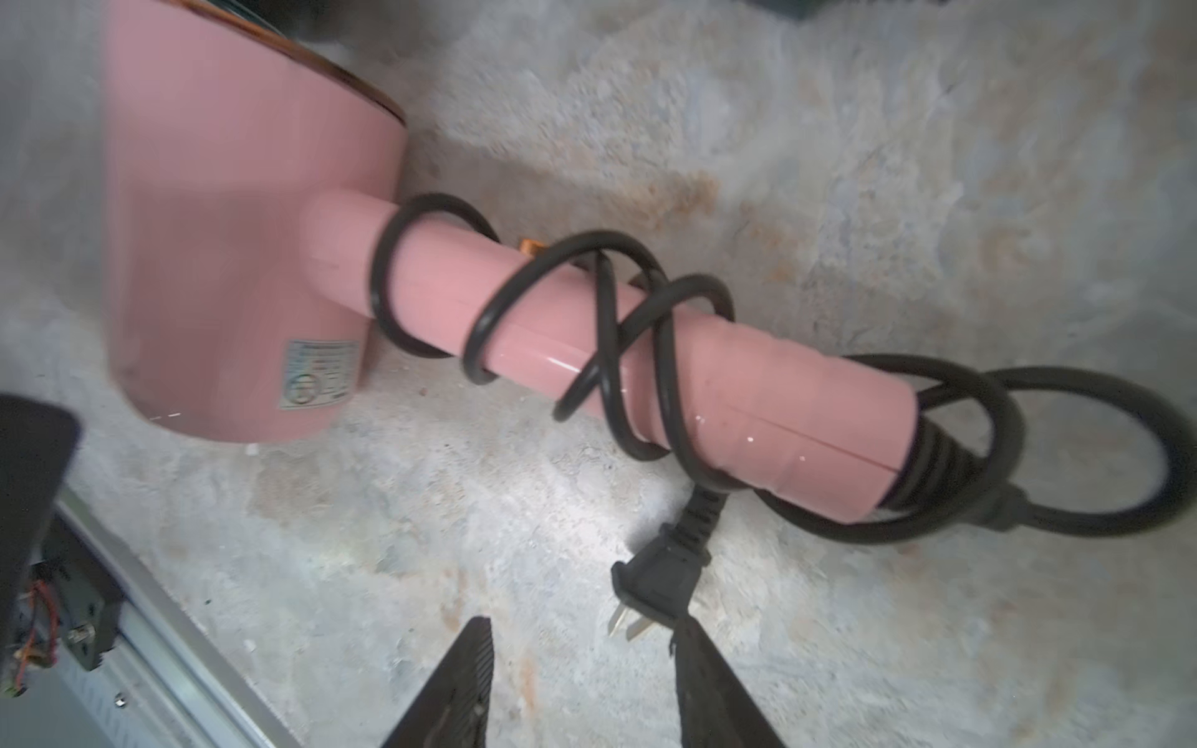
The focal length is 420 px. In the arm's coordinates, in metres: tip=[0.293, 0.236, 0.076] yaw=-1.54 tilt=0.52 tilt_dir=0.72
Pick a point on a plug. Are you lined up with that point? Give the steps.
Plug: at (654, 583)
Going straight down, the gripper lands at: (628, 555)
Offset right in the image ≈ 0.009 m
Offset up in the image ≈ -0.005 m
Image right, in the arm's axes = (cos(yaw), sin(yaw)) = (cos(-1.54), sin(-1.54)) = (0.031, -1.000)
Image up, in the arm's axes = (-sin(yaw), cos(yaw)) = (1.000, 0.031)
Move = offset right × image right + offset up × image up = 0.009 × (0.031, -1.000) + (-0.005) × (1.000, 0.031) = (-0.005, -0.009) m
New position = tip + move = (0.293, 0.236) + (-0.005, -0.009) = (0.288, 0.227) m
Distance to move = √((-0.005)² + (-0.009)²) = 0.010 m
Lined up (within 0.02 m)? 0.010 < 0.02, so yes
